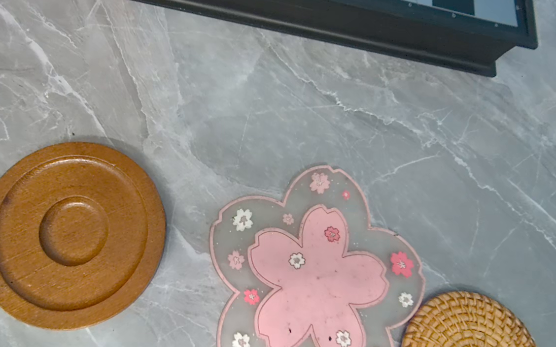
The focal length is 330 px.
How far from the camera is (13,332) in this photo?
17.1 cm

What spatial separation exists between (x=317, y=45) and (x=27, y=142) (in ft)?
0.74

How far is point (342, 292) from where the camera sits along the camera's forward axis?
0.23 metres

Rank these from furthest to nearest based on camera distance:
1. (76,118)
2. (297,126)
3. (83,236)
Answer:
(297,126) > (76,118) > (83,236)

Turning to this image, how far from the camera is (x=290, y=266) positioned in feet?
0.74

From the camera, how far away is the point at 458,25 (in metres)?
0.28

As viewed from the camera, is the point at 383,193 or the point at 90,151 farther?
the point at 383,193

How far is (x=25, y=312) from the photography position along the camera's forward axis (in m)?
0.17

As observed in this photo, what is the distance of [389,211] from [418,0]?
0.15 m

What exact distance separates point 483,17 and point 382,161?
12.8 cm

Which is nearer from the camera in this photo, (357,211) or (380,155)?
(357,211)

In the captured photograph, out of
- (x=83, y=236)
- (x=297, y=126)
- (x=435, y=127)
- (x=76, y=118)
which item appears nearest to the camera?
(x=83, y=236)

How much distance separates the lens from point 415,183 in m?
0.27

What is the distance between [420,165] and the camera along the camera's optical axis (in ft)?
0.92

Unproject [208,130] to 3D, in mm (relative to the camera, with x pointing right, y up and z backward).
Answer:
(-52, 28, -240)

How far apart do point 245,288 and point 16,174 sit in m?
0.16

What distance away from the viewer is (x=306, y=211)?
241 mm

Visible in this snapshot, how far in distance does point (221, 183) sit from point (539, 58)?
0.32 m

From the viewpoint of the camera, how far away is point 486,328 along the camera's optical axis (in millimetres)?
247

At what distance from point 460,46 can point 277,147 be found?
0.17 meters

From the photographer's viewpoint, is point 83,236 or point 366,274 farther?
point 366,274

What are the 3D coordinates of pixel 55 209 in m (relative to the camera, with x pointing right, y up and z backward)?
(-0.140, -0.021, -0.191)

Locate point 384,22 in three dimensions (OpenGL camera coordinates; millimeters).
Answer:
(78, 105, -274)
